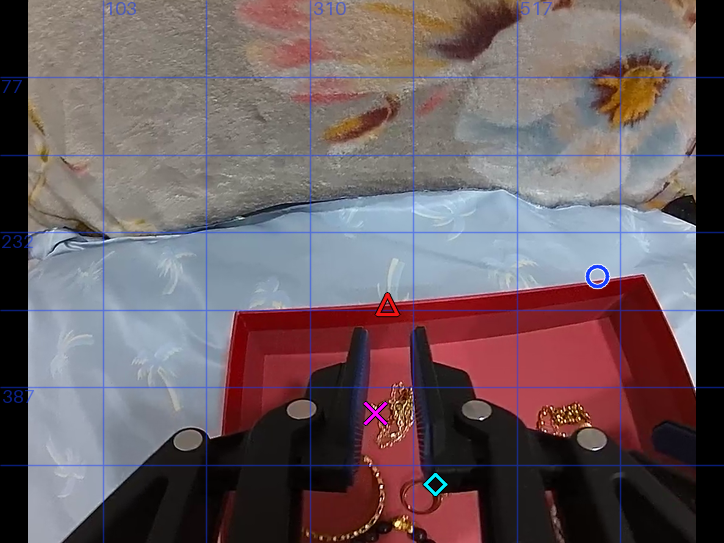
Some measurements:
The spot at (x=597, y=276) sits 247 millimetres from the camera.
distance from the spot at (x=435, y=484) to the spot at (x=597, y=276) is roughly 247 millimetres
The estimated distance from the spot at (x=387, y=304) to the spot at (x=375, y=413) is 64 millimetres.
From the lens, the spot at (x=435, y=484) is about 68 millimetres away.
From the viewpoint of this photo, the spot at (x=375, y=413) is 199 millimetres away.
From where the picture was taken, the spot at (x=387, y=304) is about 188 millimetres away.
